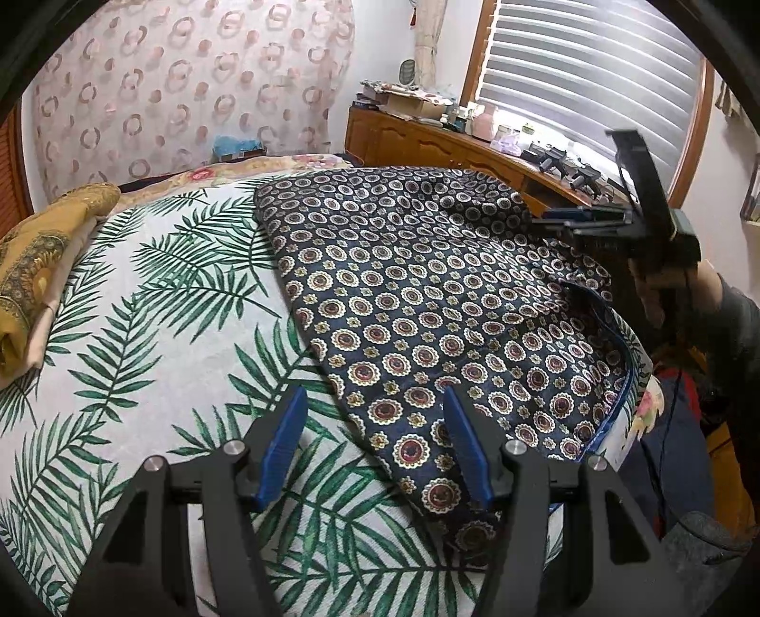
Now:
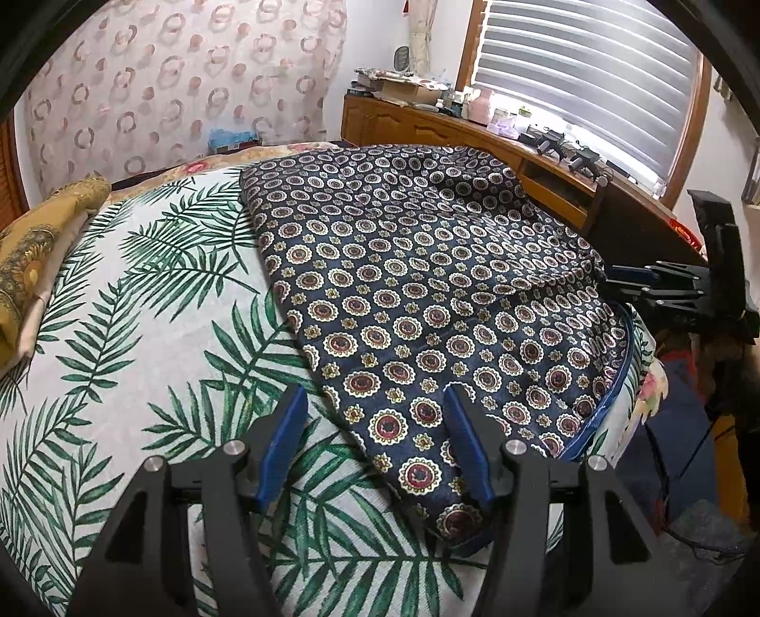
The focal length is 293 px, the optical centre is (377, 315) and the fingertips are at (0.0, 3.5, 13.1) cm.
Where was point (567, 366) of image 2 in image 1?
[570, 394]
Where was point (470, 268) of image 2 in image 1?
[480, 297]
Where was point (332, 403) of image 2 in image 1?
[357, 430]
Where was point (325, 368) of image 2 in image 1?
[350, 397]
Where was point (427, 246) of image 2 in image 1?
[440, 274]
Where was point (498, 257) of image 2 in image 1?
[506, 285]
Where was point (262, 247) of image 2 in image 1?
[283, 272]
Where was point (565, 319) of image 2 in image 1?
[568, 347]
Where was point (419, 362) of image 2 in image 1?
[438, 386]
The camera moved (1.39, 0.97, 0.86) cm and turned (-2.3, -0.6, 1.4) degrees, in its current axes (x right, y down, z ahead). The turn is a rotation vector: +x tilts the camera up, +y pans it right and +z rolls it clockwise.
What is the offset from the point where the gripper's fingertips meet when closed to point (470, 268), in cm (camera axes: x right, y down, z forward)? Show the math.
Match in image 1: (480, 297)
Lens distortion: too large to triangulate
Depth ≈ 20.6 cm
Right of the camera ≈ 6.8 cm
Down from the camera ≈ -3.4 cm
Offset = (right, down, depth) - fingertips = (6.8, -3.4, 20.6) - (0.0, 3.5, 13.1) = (6.8, -6.9, 7.5) cm
Between the fingers? no
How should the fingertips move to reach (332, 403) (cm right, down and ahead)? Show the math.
Match in image 1: (357, 430)
Lens distortion: small
With the camera's turn undone = (357, 430) rotated by (2.3, 0.6, -1.4) degrees = (363, 417)
Shift in x = 363 - 332 = 31 px
Pixels from centre = 363 - 377 = -14 px
Depth = (focal length · move right - pixels from centre · move ahead) / shift = (293 · 1.39 - (-14) · 0.86) / 31 = (407.27 - (-12.04)) / 31 = 419.31 / 31 = 13.5 cm
Right of the camera ≈ -2.2 cm
Down from the camera ≈ 4.2 cm
Offset = (right, down, depth) - fingertips = (-2.2, 4.2, 13.5) - (0.0, 3.5, 13.1) = (-2.2, 0.7, 0.4) cm
Between the fingers? maybe
